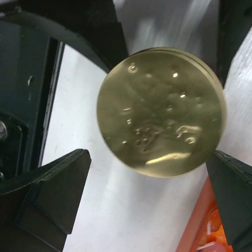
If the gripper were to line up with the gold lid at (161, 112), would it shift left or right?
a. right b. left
a
